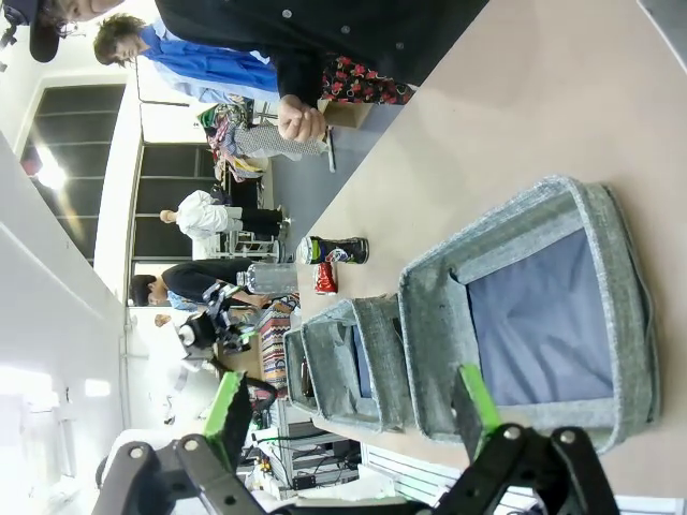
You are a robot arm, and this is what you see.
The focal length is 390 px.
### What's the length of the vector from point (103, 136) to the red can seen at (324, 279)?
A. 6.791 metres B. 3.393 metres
A.

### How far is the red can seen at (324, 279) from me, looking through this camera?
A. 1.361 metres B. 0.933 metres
B.

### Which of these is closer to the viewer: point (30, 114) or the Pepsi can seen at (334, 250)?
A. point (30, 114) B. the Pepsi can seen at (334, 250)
B.

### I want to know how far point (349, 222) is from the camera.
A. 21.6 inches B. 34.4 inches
B.

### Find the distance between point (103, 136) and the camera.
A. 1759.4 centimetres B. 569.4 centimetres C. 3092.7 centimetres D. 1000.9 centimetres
B.

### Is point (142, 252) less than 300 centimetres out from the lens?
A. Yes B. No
B.

